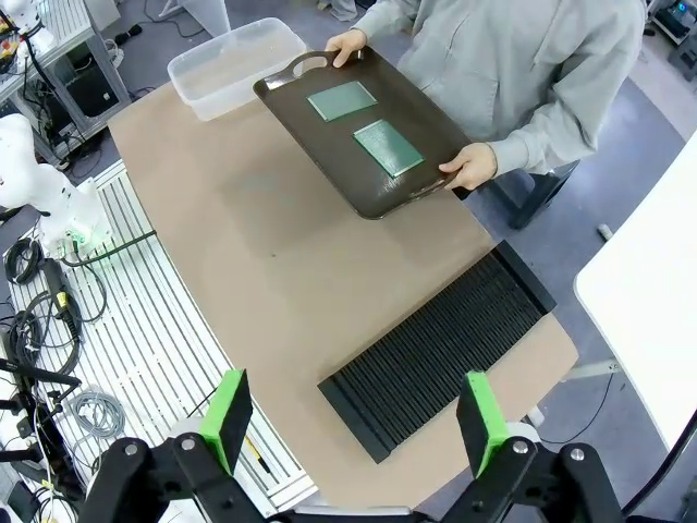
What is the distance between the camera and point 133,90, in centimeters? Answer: 196 centimeters
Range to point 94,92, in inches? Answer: 66 inches
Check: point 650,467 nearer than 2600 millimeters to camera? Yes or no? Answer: yes
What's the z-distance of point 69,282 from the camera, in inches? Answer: 35 inches
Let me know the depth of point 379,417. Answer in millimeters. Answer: 675 millimeters
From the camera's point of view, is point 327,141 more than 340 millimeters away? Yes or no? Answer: yes
